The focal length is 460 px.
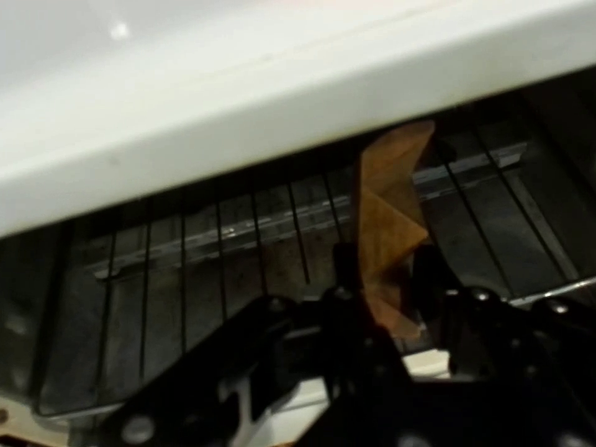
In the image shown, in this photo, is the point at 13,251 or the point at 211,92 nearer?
the point at 211,92

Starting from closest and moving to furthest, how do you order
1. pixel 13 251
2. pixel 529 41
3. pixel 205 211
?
pixel 529 41 < pixel 13 251 < pixel 205 211

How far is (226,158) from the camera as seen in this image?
8.1cm

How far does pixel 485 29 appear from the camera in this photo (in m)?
0.07

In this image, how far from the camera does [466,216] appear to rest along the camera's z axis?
0.21 metres

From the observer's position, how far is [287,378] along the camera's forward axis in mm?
121

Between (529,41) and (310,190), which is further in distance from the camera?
(310,190)

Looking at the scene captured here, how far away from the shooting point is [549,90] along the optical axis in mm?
206

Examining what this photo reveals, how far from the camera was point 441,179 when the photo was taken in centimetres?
23.2

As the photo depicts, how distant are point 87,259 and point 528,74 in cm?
24.3

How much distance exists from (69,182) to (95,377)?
161mm

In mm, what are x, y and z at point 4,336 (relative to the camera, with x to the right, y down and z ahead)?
(-124, 48, 195)

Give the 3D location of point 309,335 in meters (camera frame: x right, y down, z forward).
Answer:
(0.003, 0.029, 0.119)

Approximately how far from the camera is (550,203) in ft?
0.67

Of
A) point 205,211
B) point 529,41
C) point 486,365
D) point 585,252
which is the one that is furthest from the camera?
point 205,211

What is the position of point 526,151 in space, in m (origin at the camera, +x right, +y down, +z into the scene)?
(0.113, -0.036, 0.224)

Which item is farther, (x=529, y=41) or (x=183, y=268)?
(x=183, y=268)

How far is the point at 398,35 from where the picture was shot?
70 millimetres

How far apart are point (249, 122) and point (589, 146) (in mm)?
169

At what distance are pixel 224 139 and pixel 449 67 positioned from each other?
3.8cm

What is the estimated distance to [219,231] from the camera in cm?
24.5

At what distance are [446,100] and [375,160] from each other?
0.270 ft

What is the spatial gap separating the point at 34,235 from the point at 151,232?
5.6 centimetres
